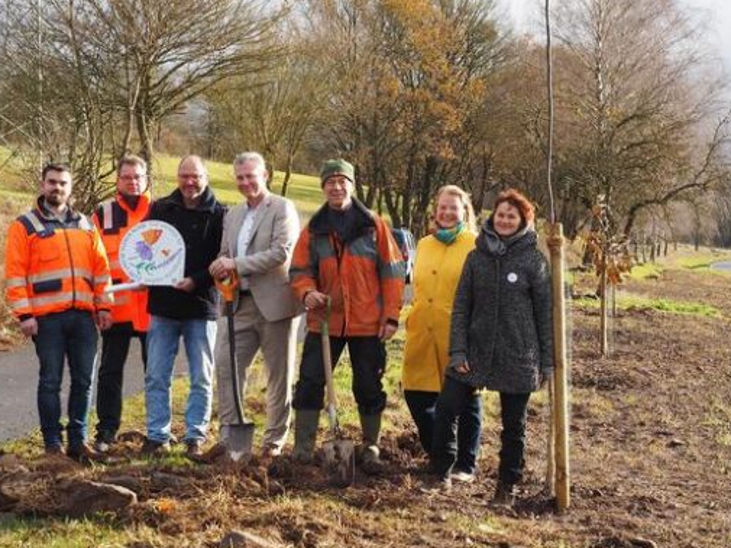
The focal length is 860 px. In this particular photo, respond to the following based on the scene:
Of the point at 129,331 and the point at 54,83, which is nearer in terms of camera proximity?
the point at 129,331

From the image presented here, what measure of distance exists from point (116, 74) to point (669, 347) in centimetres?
1225

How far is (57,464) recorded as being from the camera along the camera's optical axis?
17.8 ft

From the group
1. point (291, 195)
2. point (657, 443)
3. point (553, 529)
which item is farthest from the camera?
point (291, 195)

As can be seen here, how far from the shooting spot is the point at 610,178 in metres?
27.5

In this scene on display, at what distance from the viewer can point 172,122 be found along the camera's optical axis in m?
22.7

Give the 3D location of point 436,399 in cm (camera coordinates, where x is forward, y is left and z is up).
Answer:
(645, -53, -95)

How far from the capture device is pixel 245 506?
4.92 meters

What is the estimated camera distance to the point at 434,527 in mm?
5100

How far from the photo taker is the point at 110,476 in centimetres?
517

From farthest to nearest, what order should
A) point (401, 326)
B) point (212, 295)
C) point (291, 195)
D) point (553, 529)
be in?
1. point (291, 195)
2. point (401, 326)
3. point (212, 295)
4. point (553, 529)

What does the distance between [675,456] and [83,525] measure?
5451 mm

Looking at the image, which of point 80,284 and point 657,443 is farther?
point 657,443

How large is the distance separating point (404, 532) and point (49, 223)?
320 cm

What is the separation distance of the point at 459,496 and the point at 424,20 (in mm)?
31118

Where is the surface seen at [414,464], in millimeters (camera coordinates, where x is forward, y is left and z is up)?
(6427, -369, -1434)

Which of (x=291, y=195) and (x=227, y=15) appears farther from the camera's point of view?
(x=291, y=195)

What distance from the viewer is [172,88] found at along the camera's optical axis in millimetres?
19304

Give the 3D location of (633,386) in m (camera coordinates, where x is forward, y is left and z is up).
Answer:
(11.17, -3.46, -1.46)

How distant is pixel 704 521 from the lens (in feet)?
19.1

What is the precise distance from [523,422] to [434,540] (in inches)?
53.7

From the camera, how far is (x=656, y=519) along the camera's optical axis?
5775mm

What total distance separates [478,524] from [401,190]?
3429 centimetres
